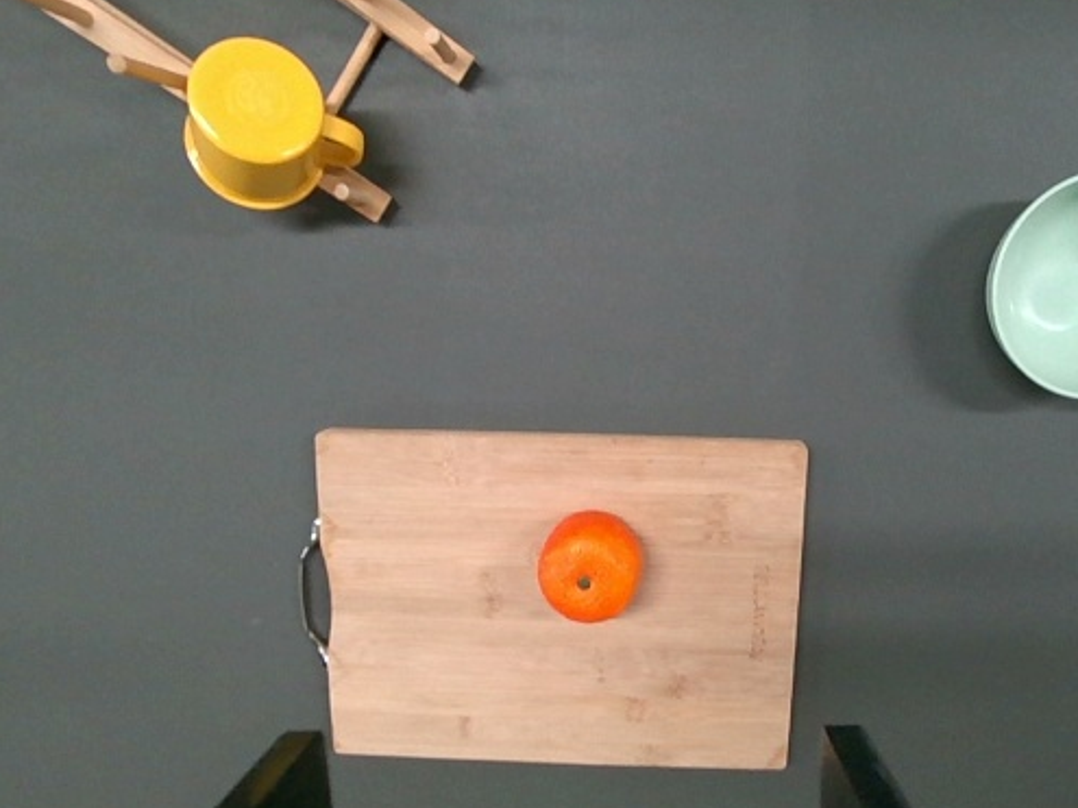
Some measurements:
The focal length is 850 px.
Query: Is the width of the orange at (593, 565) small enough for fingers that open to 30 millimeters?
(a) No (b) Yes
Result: a
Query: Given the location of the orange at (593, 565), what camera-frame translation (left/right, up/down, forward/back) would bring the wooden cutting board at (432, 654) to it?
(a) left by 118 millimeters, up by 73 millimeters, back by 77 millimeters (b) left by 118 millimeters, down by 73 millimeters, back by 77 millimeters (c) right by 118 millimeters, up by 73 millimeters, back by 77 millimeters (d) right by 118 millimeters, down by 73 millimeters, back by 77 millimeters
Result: c
